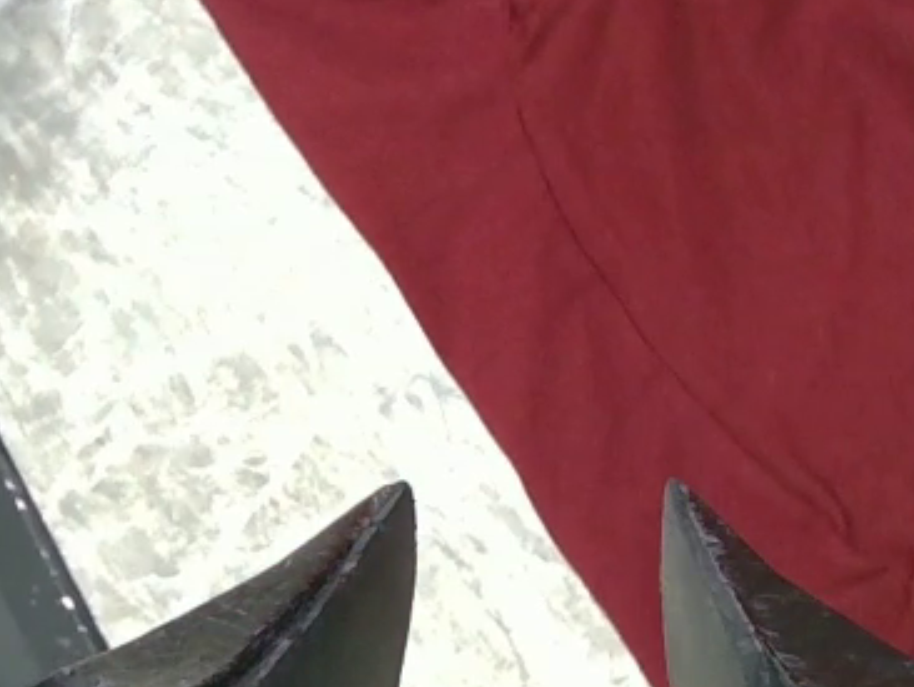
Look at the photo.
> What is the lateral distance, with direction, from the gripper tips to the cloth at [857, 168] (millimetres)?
right: 84 mm
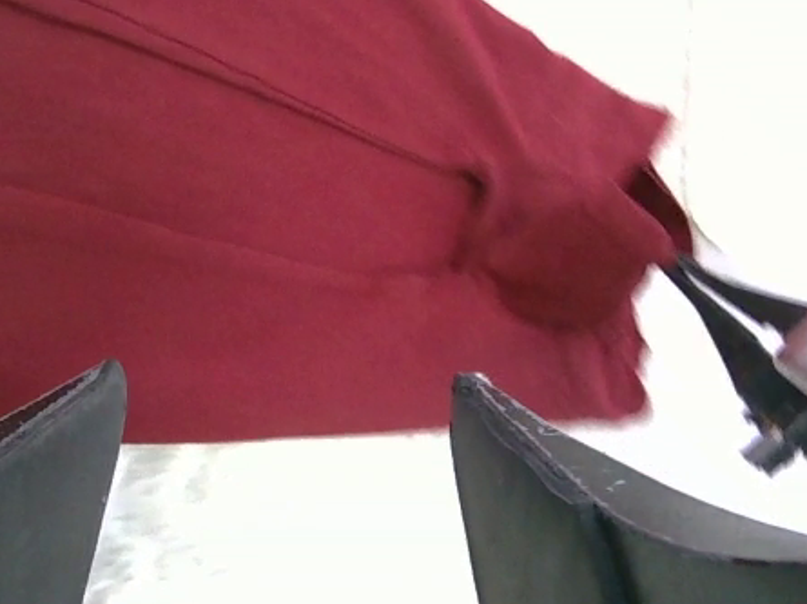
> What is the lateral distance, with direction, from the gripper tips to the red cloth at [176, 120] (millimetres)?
left: 51 mm
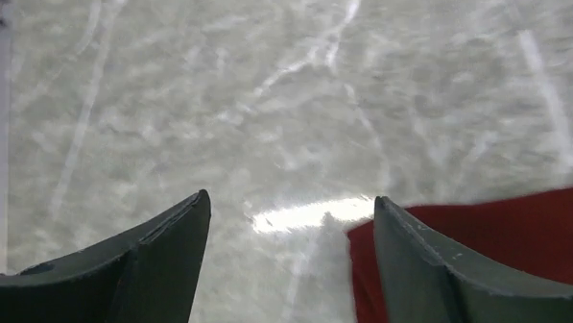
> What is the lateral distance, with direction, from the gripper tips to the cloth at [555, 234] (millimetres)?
right: 165 mm
